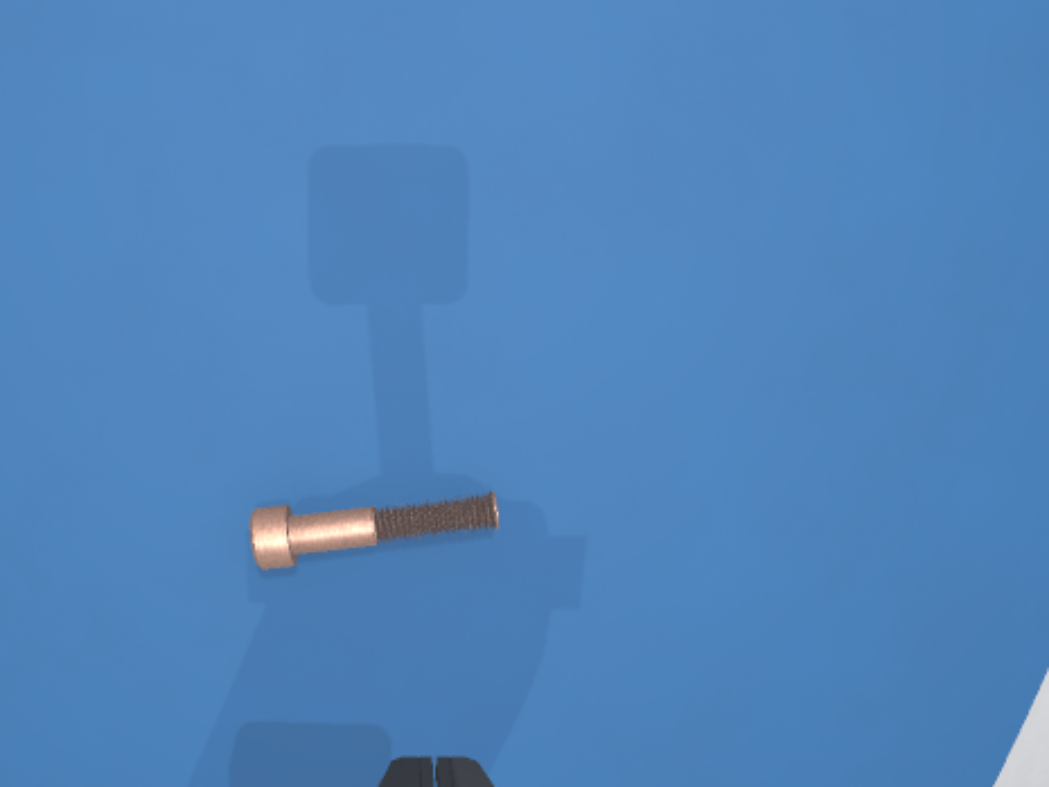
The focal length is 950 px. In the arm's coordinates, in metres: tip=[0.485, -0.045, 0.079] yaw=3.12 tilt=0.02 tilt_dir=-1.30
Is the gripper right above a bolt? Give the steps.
Bolt: pixel (359, 526)
Going straight down, the gripper lands at: (415, 521)
Gap right in the picture ~ -0.017 m
Gap up in the picture ~ -0.001 m
Picture right, in the arm's axes = (cos(yaw), sin(yaw)) = (cos(3.12), sin(3.12)) = (-1.000, 0.022)
Picture up, in the arm's axes = (-sin(yaw), cos(yaw)) = (-0.022, -1.000)
Move = gap right * picture right + gap up * picture up = -0.017 * (-1.000, 0.022) + (-0.001) * (-0.022, -1.000) = (0.017, 0.001) m
New position = tip + move = (0.485, -0.045) + (0.017, 0.001) = (0.502, -0.044) m
Distance to move = sqrt(0.017**2 + 0.001**2) = 0.017 m
Lined up (within 0.02 m)? 0.017 < 0.02, so yes
